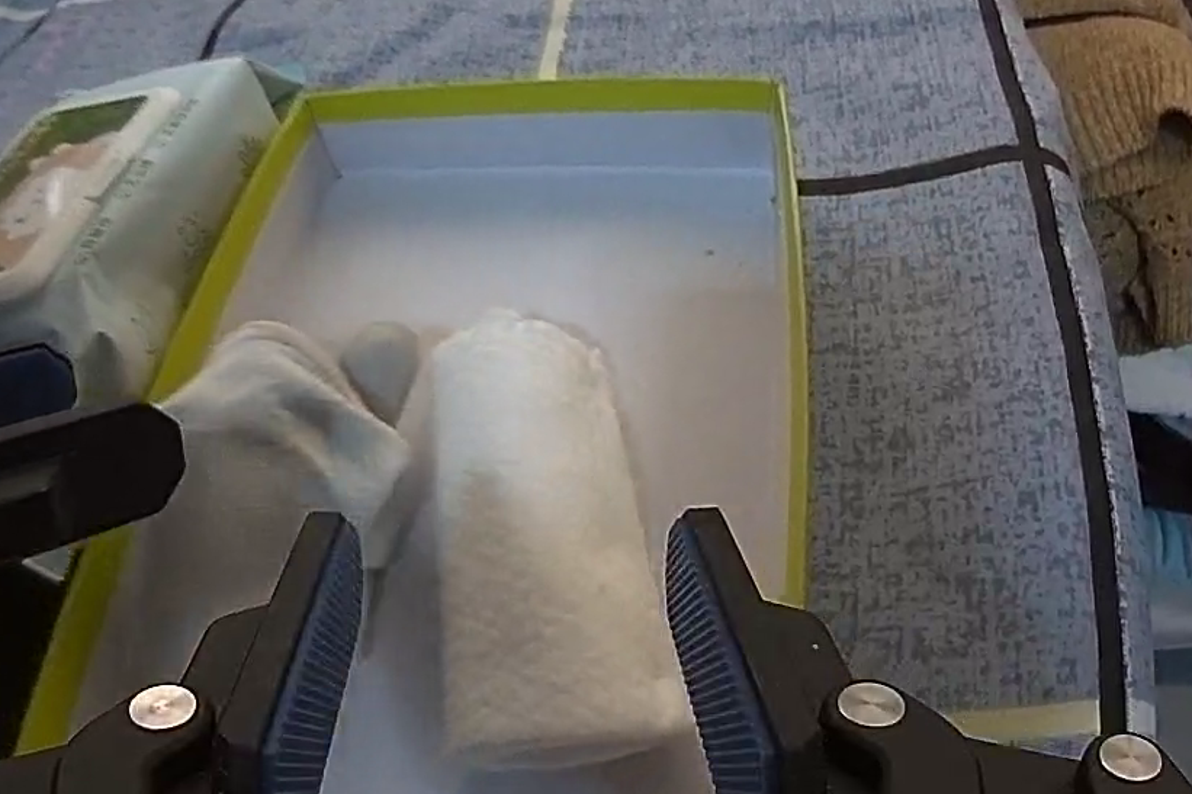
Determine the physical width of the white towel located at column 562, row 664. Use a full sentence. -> The true width of the white towel located at column 562, row 664 is 4.3 centimeters.
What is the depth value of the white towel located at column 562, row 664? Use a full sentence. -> From where the picture was taken, the white towel located at column 562, row 664 is about 15.9 centimeters away.
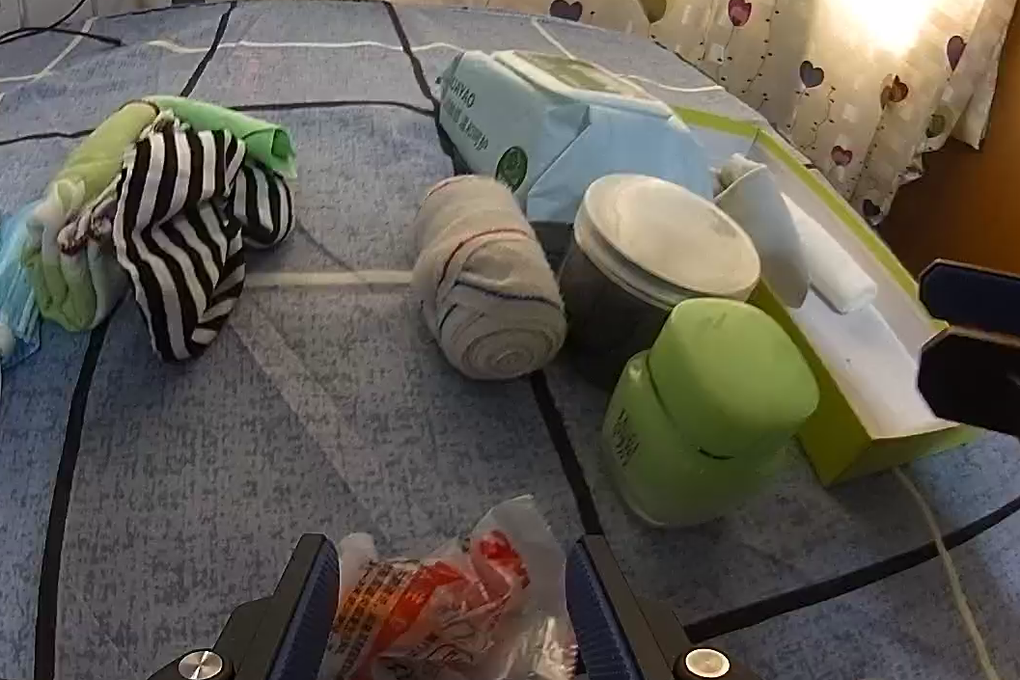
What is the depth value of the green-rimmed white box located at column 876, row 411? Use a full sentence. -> From where the picture was taken, the green-rimmed white box located at column 876, row 411 is about 23.8 centimeters away.
